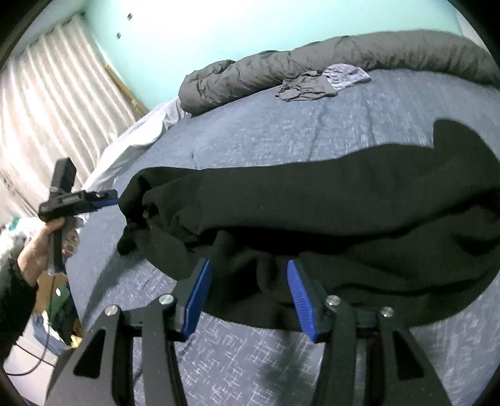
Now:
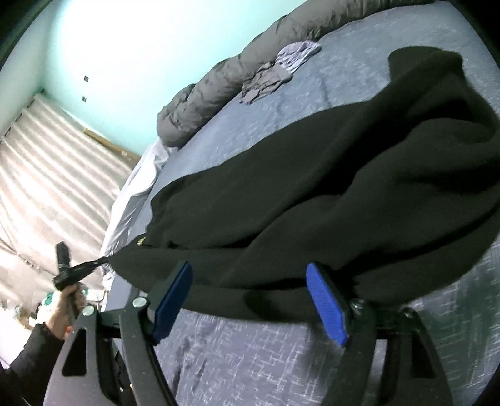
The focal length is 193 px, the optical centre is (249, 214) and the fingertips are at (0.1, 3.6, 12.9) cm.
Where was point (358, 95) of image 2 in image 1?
[400, 138]
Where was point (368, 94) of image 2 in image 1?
[409, 142]
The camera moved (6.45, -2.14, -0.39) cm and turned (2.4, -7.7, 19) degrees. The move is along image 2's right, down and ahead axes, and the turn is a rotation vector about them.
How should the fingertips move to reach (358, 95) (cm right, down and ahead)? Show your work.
Same point in image 1: (400, 138)
Lens distortion: too large to triangulate
Estimated depth ~ 20.0 cm
Right of the camera ~ 15.5 cm
Down from the camera ~ -16.9 cm
Offset = (right, down, depth) - fingertips = (15.5, -16.9, 20.0) - (0.1, 3.6, 12.9) = (15.4, -20.5, 7.1) cm
Is that point where the fingertips would close? no
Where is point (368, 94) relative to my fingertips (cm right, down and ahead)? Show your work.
Same point in image 1: (409, 142)
Lens distortion: too large to triangulate
Estimated depth ~ 18.5 cm
Right of the camera ~ 16.3 cm
Down from the camera ~ -16.4 cm
Offset = (right, down, depth) - fingertips = (16.3, -16.4, 18.5) - (0.1, 3.6, 12.9) = (16.2, -20.0, 5.6) cm
Is that point where the fingertips would close? no
